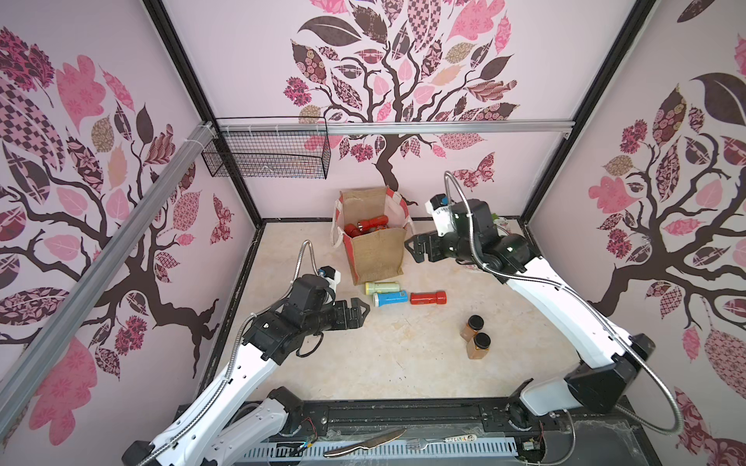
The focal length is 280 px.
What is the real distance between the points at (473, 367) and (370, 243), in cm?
48.6
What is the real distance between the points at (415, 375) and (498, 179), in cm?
83.0
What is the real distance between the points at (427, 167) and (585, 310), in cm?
79.5
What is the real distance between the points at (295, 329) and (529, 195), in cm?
112.3
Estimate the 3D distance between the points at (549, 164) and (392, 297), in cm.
78.2
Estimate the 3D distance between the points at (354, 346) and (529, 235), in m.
0.897
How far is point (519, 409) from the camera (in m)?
0.659
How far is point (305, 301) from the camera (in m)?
0.522
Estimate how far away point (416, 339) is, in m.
0.900
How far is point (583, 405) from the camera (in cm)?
46.8
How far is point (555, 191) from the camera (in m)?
1.107
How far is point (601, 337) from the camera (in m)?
0.420
